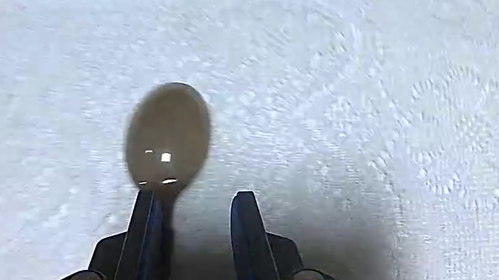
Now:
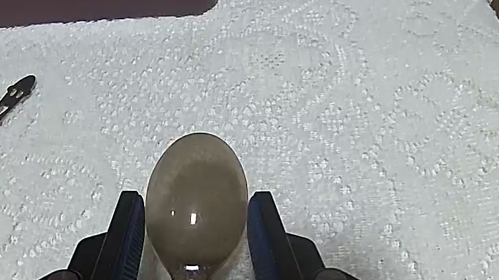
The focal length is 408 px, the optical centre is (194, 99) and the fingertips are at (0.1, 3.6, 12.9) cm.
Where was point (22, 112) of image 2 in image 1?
[1, 87]
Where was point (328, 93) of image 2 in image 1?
[338, 83]
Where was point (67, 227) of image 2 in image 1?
[40, 223]
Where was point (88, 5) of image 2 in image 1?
out of view
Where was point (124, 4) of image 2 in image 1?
out of view
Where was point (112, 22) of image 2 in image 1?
out of view
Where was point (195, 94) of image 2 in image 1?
[188, 75]
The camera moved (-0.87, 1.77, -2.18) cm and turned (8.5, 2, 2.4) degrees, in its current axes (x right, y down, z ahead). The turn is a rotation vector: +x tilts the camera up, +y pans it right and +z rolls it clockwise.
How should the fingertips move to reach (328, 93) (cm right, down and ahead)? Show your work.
Same point in image 1: (338, 83)
Lens distortion: small
Corrected for the turn = (338, 83) rotated by (-8.5, -2, -2.4) degrees = (323, 138)
Shift in y = 138 - 93 = 45 px
Pixels from centre = 138 - 99 = 39 px
Depth = (focal length × move down - pixels from centre × move ahead) / shift = (408 × 1.77 - 39 × (-2.18)) / 45 = (722.16 - (-85.02)) / 45 = 807.18 / 45 = 17.9 cm
Right of the camera ≈ 6.1 cm
Down from the camera ≈ -0.3 cm
Offset = (right, down, depth) - fingertips = (6.1, -0.3, 17.9) - (0.1, 3.6, 12.9) = (6.0, -3.9, 5.0) cm
Between the fingers? no
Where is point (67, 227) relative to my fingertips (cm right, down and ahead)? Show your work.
Same point in image 1: (40, 223)
Lens distortion: large, but it mostly cancels out here
Corrected for the turn = (40, 223) rotated by (-8.5, -2, -2.4) degrees = (21, 302)
Shift in y = 302 - 227 = 75 px
Pixels from centre = 302 - 99 = 203 px
Depth = (focal length × move down - pixels from centre × move ahead) / shift = (408 × 1.77 - 203 × (-2.18)) / 75 = (722.16 - (-442.54)) / 75 = 1164.7 / 75 = 15.5 cm
Right of the camera ≈ -5.2 cm
Down from the camera ≈ 5.2 cm
Offset = (right, down, depth) - fingertips = (-5.2, 5.2, 15.5) - (0.1, 3.6, 12.9) = (-5.3, 1.6, 2.6) cm
Between the fingers? no
